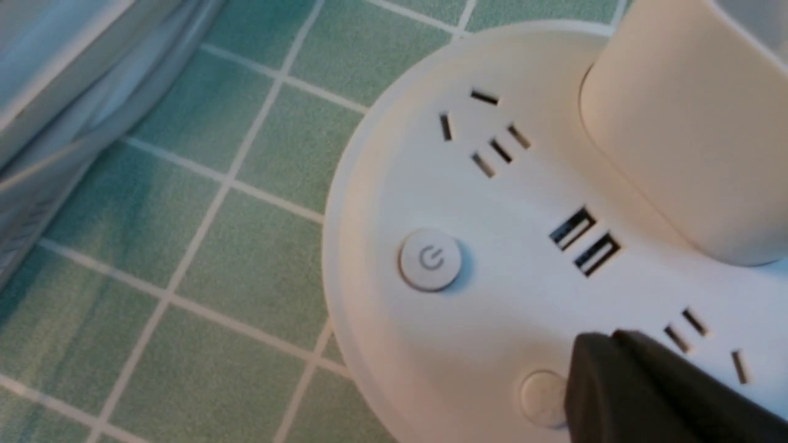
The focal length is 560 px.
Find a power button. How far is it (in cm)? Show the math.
Pixel: (431, 257)
Endpoints: (399, 260), (461, 260)
Apparent size = 461 − 399 = 62 px
Actual size ≈ 1.5 cm
Depth = focal length × actual size / apparent size = 560 × 1.5 / 62 = 13.5 cm
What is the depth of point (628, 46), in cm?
12.0
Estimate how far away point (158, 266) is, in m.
0.16
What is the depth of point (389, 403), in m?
0.13
